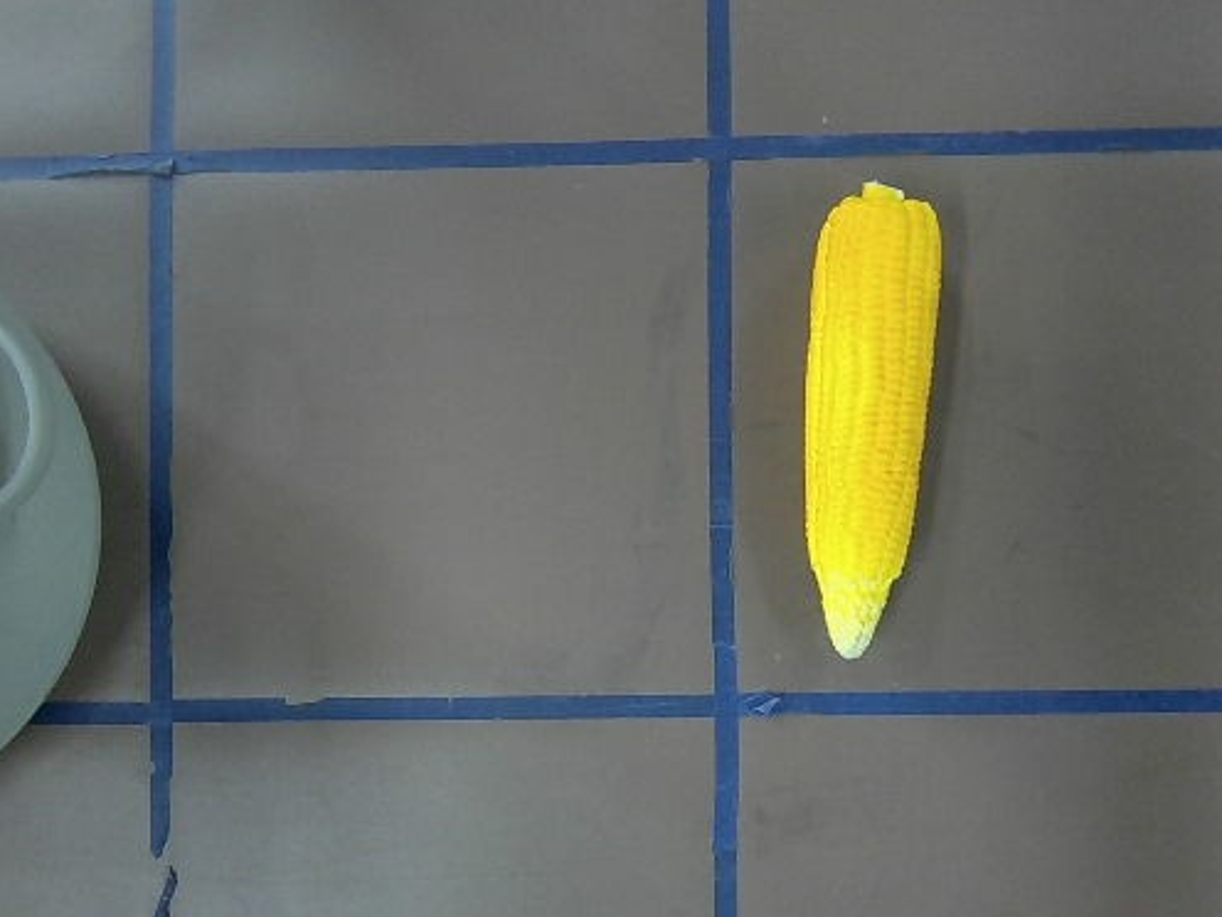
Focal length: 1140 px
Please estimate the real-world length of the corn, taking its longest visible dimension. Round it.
Approximately 7in
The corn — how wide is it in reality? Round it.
Approximately 2in
